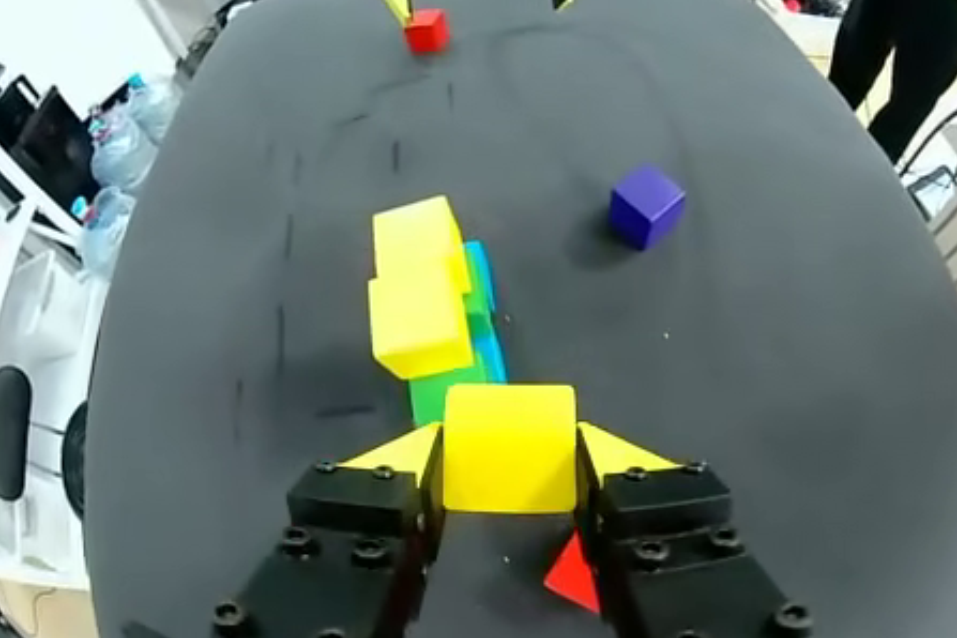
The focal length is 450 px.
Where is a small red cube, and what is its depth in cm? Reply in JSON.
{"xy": [429, 35], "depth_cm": 36.8}
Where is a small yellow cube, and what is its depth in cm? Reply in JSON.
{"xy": [414, 236], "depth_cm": 16.8}
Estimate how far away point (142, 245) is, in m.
0.318
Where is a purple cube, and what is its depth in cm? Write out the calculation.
Location: (647, 200)
Opposite edges: (617, 233), (670, 180)
Size in pixels = √((670 - 617)² + (233 - 180)²) = 75 px
Real size ≈ 4.3 cm
Depth = focal length × real size / size in pixels = 450 × 4.3 / 75 = 25.8 cm
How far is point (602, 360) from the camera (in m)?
0.226
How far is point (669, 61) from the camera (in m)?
0.343
